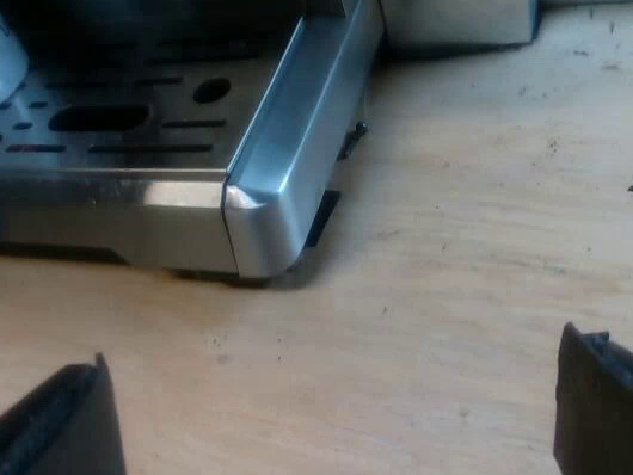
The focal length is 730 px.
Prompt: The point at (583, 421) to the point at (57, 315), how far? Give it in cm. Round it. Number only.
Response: 31

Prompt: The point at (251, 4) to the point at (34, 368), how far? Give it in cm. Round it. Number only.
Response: 21

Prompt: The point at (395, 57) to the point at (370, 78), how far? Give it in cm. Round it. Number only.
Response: 2

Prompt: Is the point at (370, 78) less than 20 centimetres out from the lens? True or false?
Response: false

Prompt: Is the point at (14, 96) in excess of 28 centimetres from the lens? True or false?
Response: true

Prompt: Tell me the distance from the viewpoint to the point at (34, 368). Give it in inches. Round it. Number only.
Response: 14

